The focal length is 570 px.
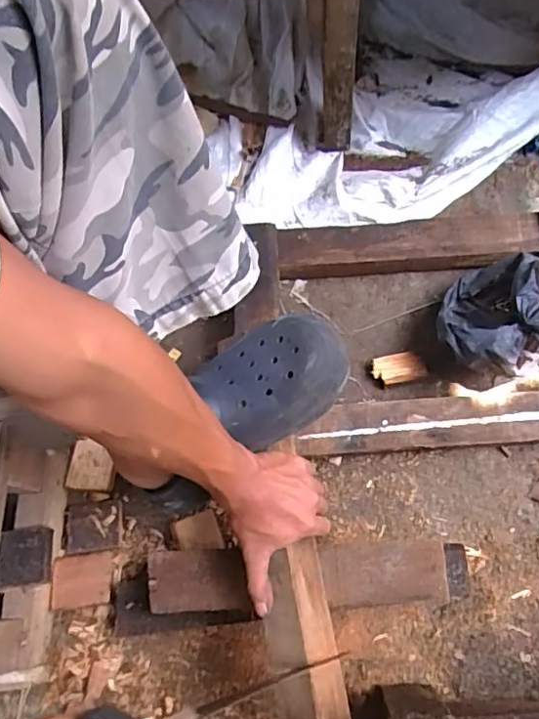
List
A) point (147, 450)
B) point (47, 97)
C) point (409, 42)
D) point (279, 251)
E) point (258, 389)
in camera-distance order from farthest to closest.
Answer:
point (409, 42) > point (279, 251) > point (258, 389) > point (147, 450) > point (47, 97)

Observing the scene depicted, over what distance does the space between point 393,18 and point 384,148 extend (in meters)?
0.279

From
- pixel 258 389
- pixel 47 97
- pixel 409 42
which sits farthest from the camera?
pixel 409 42

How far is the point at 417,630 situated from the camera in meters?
0.672

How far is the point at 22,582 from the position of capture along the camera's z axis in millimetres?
651

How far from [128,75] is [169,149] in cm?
5.6

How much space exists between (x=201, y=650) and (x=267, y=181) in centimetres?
63.8

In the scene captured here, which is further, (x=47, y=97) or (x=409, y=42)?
(x=409, y=42)

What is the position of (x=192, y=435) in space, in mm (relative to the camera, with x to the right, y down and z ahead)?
(-56, 57, 431)

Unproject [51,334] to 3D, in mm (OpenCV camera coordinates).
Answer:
(-115, -13, 311)

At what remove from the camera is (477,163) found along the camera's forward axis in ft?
2.717

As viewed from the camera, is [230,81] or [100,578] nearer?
[100,578]

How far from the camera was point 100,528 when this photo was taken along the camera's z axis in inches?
28.42

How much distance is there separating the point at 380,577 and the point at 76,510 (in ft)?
1.258

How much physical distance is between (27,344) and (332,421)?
1.524ft

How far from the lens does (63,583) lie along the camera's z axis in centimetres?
68.8

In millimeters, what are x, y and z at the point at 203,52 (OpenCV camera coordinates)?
(-103, -493, 932)

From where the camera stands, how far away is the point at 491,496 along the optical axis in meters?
0.709

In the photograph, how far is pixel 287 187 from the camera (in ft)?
2.815

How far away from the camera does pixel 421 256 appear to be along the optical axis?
2.567 feet

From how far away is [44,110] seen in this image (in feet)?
0.899

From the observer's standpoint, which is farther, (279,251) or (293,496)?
(279,251)

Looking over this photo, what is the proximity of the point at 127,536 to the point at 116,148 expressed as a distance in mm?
540
